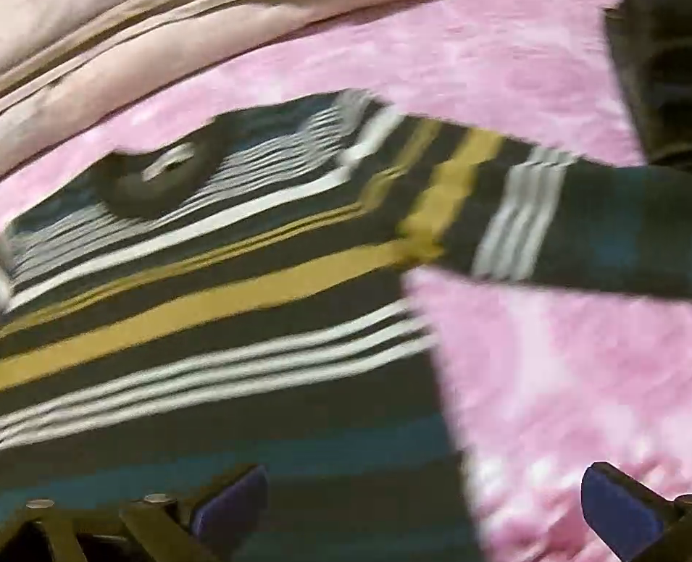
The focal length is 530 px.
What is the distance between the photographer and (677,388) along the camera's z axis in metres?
0.294

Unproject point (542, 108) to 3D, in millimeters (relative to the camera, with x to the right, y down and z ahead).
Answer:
(176, -164, 461)

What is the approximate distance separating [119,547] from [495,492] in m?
0.260

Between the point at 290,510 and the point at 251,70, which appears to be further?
the point at 251,70

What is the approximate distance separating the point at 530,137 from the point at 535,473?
285 mm

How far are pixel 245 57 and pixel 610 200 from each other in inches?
18.11

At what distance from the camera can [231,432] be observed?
1.152 ft

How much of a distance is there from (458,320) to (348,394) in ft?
0.291

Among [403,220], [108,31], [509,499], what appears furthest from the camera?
[108,31]

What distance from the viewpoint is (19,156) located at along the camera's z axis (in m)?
0.622

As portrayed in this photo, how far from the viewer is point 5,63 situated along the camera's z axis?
1.829ft

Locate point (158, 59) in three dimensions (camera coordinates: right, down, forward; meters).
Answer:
(-0.234, -0.272, 0.596)

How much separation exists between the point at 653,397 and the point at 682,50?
0.776 ft

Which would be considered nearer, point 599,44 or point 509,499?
point 509,499

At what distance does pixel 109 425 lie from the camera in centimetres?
38.0

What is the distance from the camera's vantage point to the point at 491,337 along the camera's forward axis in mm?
346

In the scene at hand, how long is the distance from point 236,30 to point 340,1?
12.7 cm

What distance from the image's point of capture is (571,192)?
364 mm

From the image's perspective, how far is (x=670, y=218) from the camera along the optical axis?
331 millimetres

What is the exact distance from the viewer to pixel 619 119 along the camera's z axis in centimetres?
43.3

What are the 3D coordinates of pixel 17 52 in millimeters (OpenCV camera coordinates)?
(-427, -299, 554)

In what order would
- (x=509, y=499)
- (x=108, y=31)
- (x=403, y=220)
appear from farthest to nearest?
(x=108, y=31)
(x=403, y=220)
(x=509, y=499)

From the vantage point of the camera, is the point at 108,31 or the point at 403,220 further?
the point at 108,31
